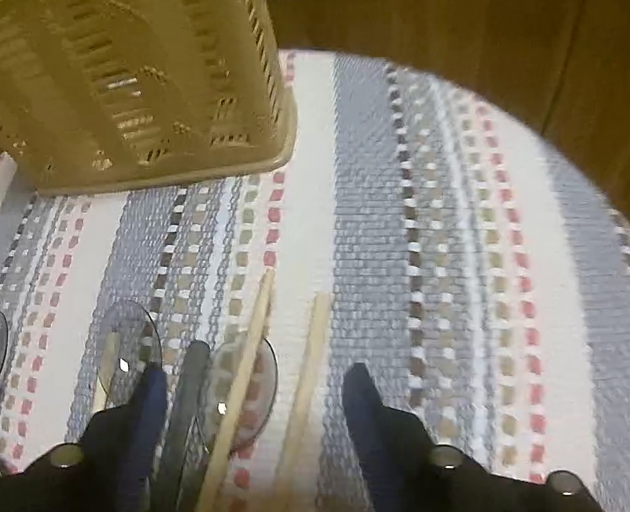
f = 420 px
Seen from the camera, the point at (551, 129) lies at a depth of 46.2 cm.
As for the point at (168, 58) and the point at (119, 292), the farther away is the point at (119, 292).
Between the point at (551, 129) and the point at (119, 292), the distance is 51.2 cm.
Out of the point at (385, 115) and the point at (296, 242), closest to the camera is the point at (296, 242).
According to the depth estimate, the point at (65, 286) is 21.3 cm from the camera.
